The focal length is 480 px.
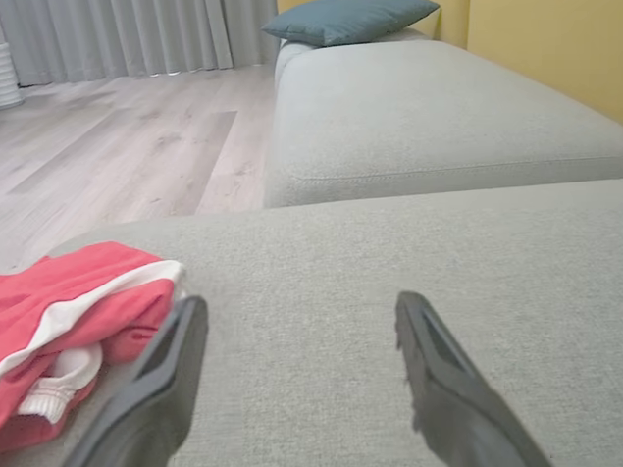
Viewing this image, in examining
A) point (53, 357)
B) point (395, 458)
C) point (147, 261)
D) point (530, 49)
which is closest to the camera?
point (395, 458)

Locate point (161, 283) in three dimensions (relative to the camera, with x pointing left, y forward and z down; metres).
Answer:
(0.090, 0.284, 0.030)

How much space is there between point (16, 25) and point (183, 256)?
403.3 cm

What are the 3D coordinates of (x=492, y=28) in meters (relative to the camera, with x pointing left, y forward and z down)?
(-0.505, 1.385, -0.572)

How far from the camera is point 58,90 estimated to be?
3.457m

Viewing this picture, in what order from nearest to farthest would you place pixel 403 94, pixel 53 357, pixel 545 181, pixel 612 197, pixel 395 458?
pixel 395 458 → pixel 53 357 → pixel 612 197 → pixel 545 181 → pixel 403 94

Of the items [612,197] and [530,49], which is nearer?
[612,197]

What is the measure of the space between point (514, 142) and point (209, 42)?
334.8cm

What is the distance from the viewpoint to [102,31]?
3.559 meters

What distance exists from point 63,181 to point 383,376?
176.0 centimetres

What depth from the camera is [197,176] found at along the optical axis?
1.685 metres

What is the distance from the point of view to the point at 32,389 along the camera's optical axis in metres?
0.246

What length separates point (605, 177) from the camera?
675 mm

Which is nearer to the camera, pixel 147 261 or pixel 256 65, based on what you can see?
pixel 147 261

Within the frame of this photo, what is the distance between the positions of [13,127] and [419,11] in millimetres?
2171

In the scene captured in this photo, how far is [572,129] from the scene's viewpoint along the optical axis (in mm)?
714

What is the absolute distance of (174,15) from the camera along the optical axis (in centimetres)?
351.9

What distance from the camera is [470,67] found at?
1.144 m

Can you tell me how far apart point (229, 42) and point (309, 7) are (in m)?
2.018

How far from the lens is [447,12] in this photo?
1718 millimetres

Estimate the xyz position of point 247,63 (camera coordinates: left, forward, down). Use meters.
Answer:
(0.483, 3.706, -1.284)

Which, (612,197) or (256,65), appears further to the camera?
(256,65)

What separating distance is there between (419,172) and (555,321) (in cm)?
39.9
